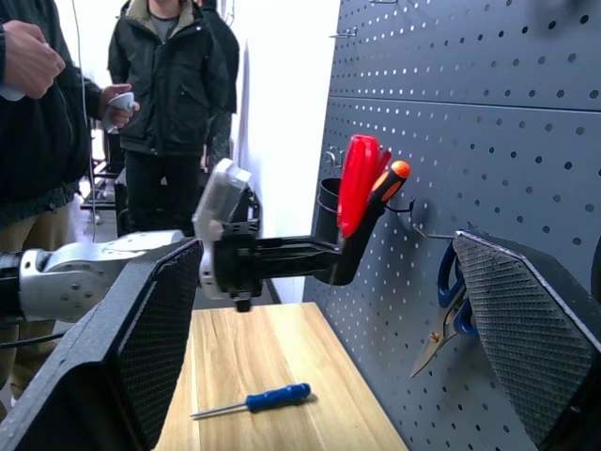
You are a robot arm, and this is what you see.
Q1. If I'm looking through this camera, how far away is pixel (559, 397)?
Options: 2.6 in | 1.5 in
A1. 2.6 in

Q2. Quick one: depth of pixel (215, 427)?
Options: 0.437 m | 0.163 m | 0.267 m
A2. 0.437 m

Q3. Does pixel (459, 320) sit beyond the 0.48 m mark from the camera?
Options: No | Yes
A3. No

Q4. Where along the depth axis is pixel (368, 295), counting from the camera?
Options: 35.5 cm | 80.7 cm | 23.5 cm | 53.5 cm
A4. 53.5 cm

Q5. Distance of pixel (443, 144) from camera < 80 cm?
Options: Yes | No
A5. Yes

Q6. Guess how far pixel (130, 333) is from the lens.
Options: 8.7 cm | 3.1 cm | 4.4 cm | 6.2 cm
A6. 6.2 cm

